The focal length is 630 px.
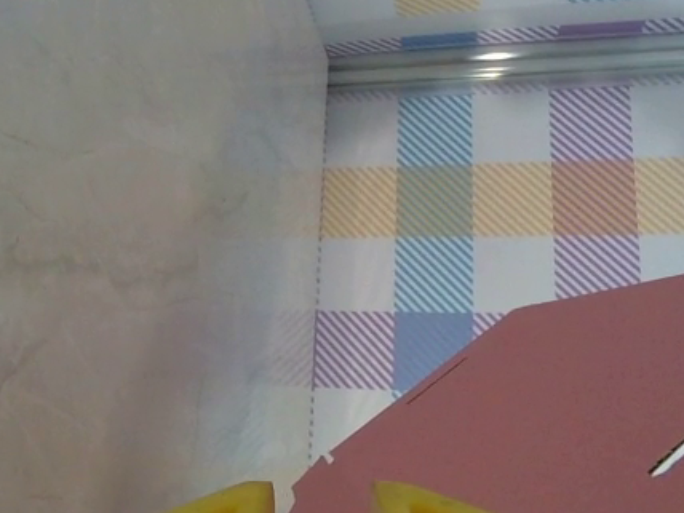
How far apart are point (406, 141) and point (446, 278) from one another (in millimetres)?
176

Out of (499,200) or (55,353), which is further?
(499,200)

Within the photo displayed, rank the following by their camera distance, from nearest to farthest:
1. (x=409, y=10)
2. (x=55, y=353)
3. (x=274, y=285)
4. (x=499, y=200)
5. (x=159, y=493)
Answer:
(x=55, y=353) → (x=159, y=493) → (x=274, y=285) → (x=409, y=10) → (x=499, y=200)

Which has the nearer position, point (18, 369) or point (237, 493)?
point (237, 493)

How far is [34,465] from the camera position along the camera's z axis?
0.20 metres

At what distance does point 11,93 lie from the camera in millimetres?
197

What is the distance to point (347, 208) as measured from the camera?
76.0cm

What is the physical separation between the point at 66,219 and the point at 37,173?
22mm

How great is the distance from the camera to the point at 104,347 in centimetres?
24.9

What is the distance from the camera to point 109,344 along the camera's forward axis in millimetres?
253

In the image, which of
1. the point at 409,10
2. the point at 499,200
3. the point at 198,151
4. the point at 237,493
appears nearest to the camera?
the point at 237,493

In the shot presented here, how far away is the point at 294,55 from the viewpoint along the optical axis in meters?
0.57

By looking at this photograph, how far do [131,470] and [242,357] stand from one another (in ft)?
0.51

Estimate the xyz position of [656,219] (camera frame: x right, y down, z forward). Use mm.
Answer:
(343, -40, 699)

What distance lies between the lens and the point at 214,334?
369 millimetres

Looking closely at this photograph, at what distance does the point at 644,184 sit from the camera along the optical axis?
710 millimetres

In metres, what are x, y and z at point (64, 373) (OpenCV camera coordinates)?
(-0.101, 0.043, 0.223)

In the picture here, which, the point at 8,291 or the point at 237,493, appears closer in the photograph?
the point at 237,493

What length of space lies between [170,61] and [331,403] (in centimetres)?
47.8

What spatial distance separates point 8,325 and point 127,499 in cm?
11.1

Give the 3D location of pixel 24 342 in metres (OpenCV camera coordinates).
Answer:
(-0.105, 0.028, 0.201)

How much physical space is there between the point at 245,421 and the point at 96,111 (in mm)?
247

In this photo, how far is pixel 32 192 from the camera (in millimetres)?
206
